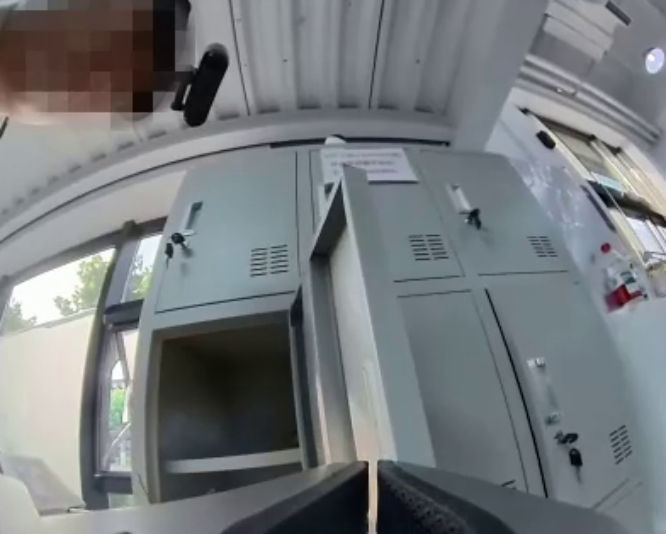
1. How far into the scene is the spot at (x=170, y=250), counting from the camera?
Roughly 18.1 inches.
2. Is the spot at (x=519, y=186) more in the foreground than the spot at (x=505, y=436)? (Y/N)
N.
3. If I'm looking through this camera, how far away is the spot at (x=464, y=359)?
It's about 13.1 inches away.
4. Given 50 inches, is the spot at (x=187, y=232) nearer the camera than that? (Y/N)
Y.
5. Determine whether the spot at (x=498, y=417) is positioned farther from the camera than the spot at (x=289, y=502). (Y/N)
Y.
